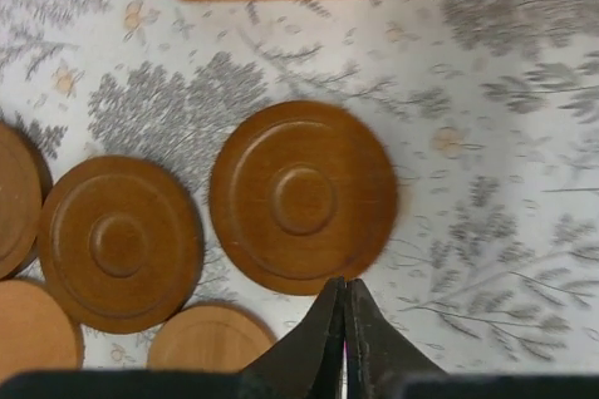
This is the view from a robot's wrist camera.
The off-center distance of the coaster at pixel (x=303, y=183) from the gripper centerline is 25 millimeters to the left.
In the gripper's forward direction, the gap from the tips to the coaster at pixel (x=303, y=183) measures 115 millimeters.
